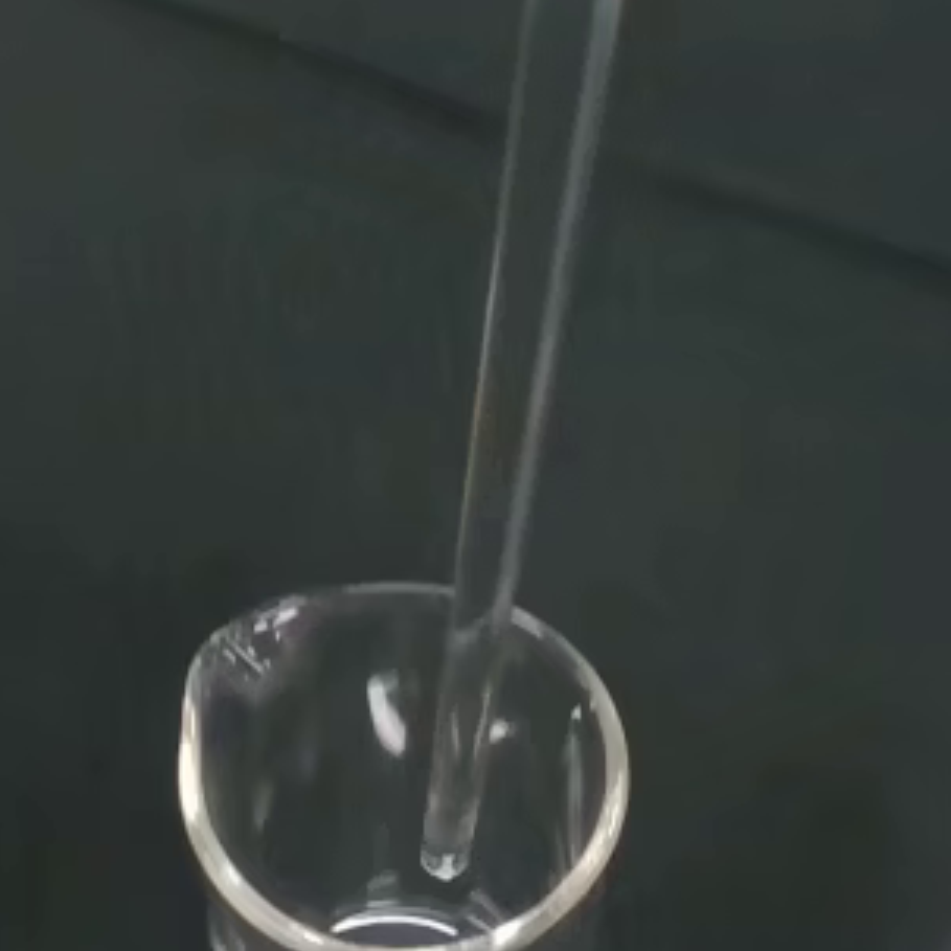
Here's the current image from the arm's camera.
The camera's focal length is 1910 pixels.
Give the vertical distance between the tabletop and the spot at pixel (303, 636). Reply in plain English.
Its height is 86 millimetres.
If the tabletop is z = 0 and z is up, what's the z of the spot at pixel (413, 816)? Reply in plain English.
It's 45 millimetres up.
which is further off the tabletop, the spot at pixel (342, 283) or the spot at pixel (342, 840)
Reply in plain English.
It's the spot at pixel (342, 840).
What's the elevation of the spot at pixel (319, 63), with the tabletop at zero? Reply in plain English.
Its height is 0 millimetres.
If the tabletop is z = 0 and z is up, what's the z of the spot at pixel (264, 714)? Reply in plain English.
It's 76 millimetres up.
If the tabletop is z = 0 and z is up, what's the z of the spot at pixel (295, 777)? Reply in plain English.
It's 59 millimetres up.
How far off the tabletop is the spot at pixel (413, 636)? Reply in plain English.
It's 87 millimetres up.
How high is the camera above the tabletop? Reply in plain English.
The camera is at 344 millimetres.
